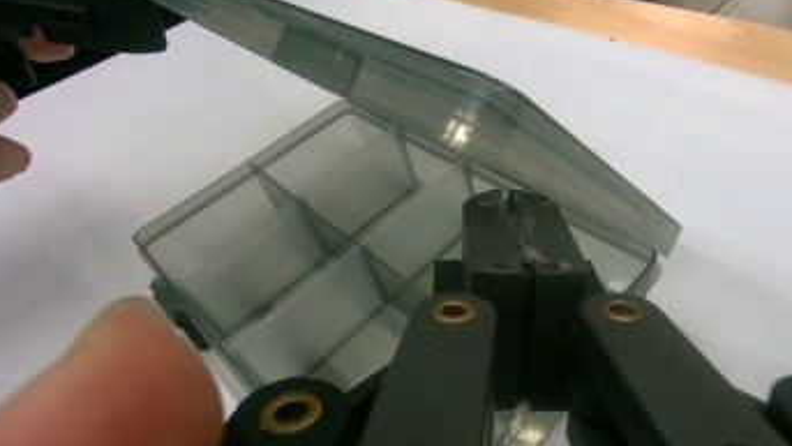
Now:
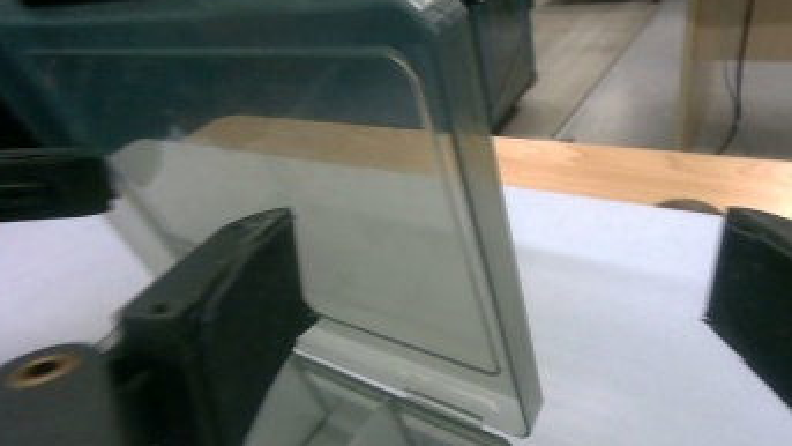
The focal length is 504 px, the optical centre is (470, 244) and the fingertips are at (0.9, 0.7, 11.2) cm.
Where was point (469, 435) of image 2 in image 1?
[617, 243]
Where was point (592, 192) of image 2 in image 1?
[755, 72]
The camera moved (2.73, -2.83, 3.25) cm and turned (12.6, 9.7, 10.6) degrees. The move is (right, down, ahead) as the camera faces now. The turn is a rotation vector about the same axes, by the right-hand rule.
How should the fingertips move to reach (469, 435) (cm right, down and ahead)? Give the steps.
Same point in image 1: (617, 243)
Lens distortion: small
With the camera's turn undone = (617, 243) rotated by (-12.6, -9.7, -10.6) degrees = (538, 334)
Disparity in y = 334 − 435 = -101 px
Pixels from centre = 334 − 244 = 90 px
Depth = (focal length × move down − pixels from centre × move ahead) ÷ disparity = (504 × (-2.83) − 90 × 3.25) ÷ (-101) = (-1426.32 − 292.5) ÷ (-101) = -1718.82 ÷ (-101) = 17.0 cm
Right of the camera = (x − centre x) × depth ÷ focal length = (469 − 470) × 17.0 ÷ 504 = 0.0 cm
Down from the camera = (y − centre y) × depth ÷ focal length = (435 − 244) × 17.0 ÷ 504 = 6.4 cm
Offset = (right, down, depth) − fingertips = (0.0, 6.4, 17.0) − (0.9, 0.7, 11.2) = (-0.9, 5.7, 5.8) cm
Would closing now pinch that exact spot? no
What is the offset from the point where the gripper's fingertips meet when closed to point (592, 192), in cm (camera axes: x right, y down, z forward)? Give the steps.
Same point in image 1: (755, 72)
Lens distortion: small, but the parallax is too slight for a reliable depth
Depth ≈ 36.1 cm
Right of the camera = (x − centre x) × depth ÷ focal length = (592 − 470) × 36.1 ÷ 504 = 8.7 cm
Down from the camera = (y − centre y) × depth ÷ focal length = (192 − 244) × 36.1 ÷ 504 = -3.7 cm
Offset = (right, down, depth) − fingertips = (8.7, -3.7, 36.1) − (0.9, 0.7, 11.2) = (7.8, -4.4, 24.9) cm
Would closing now pinch that exact spot? no
